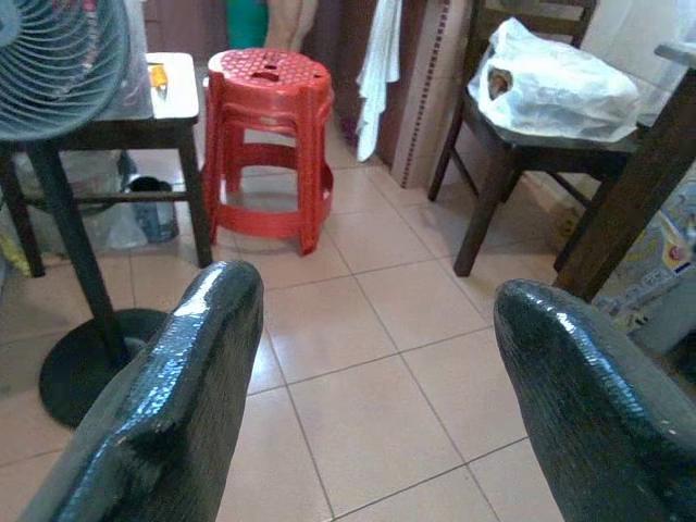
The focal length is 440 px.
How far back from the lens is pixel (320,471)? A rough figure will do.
81 cm

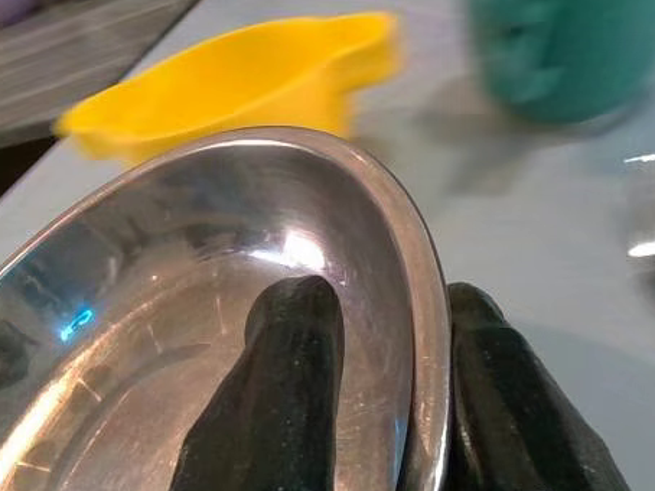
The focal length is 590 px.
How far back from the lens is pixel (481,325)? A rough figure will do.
8 cm

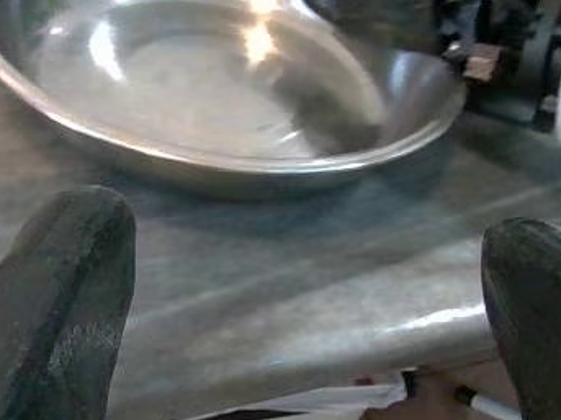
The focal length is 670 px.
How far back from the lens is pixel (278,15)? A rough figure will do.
26 cm

